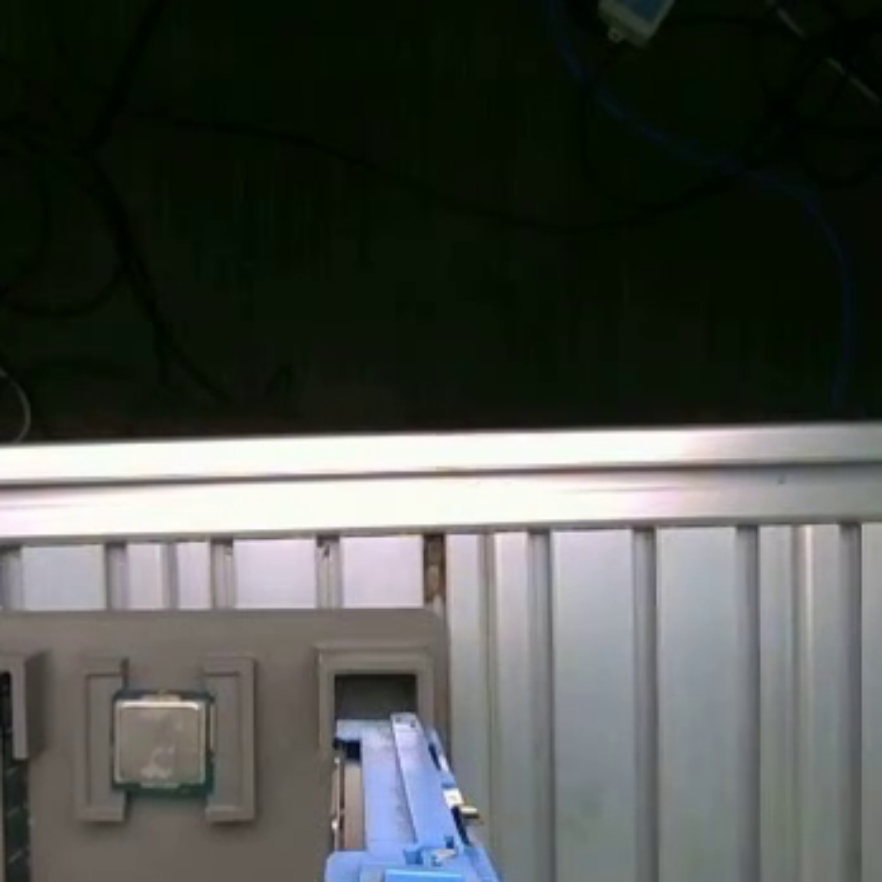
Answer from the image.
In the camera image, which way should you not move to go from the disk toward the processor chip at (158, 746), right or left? Right.
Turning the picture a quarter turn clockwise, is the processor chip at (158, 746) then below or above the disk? Above.
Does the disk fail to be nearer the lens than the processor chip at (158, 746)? No.
